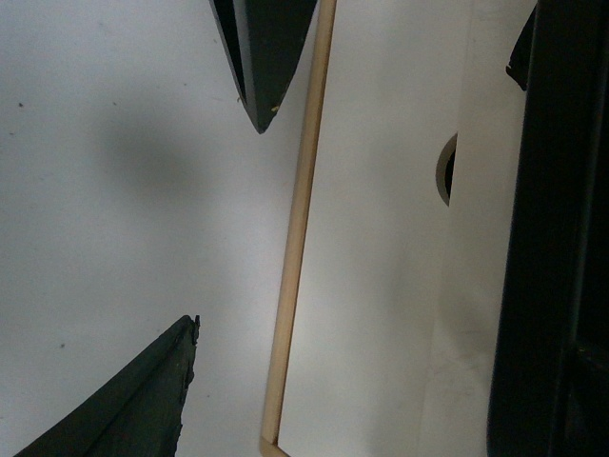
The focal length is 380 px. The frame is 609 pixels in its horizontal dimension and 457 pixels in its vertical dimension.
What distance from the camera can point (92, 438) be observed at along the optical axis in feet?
0.205

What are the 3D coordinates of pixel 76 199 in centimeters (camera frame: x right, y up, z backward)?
(-10.3, 1.5, -16.9)

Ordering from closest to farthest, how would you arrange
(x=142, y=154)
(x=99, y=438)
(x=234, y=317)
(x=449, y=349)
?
(x=99, y=438)
(x=449, y=349)
(x=142, y=154)
(x=234, y=317)

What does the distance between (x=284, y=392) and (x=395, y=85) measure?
7.78 inches

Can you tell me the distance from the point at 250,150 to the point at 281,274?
8.0 cm

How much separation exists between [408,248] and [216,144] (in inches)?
4.60

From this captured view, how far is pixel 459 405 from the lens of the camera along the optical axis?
0.104 metres

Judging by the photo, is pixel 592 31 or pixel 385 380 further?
pixel 385 380

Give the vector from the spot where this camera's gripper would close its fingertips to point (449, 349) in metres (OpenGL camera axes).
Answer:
(0.033, -0.011, -0.006)

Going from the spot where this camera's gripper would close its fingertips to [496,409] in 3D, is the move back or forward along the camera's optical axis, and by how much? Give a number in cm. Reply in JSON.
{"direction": "back", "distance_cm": 2.0}

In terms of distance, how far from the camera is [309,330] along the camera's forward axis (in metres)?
0.232

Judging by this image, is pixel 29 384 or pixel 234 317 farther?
pixel 234 317

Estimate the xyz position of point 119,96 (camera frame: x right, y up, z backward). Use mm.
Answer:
(-87, 64, -177)

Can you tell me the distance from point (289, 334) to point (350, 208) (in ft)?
0.305

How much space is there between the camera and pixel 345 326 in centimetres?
21.0

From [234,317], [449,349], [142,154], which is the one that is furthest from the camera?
[234,317]

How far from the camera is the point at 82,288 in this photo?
0.171 metres

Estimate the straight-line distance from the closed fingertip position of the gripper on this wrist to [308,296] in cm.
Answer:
13.6

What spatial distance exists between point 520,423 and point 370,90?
183mm

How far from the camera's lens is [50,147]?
16.3 cm

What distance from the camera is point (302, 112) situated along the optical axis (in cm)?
24.9

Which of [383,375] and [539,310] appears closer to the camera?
[539,310]

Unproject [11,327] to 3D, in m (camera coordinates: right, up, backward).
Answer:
(-0.122, -0.040, -0.156)

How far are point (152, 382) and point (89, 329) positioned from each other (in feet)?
0.387

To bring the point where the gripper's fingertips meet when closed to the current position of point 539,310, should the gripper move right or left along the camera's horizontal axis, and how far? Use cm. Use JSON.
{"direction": "right", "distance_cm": 4.0}

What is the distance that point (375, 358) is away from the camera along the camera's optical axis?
0.192 metres

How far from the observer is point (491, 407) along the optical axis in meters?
0.081
